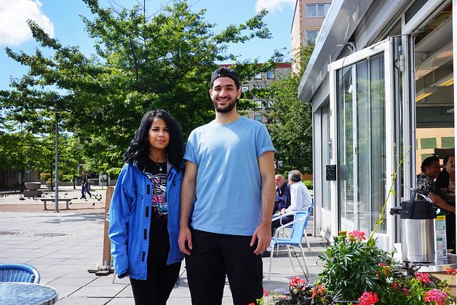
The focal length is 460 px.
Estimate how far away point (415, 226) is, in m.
2.359
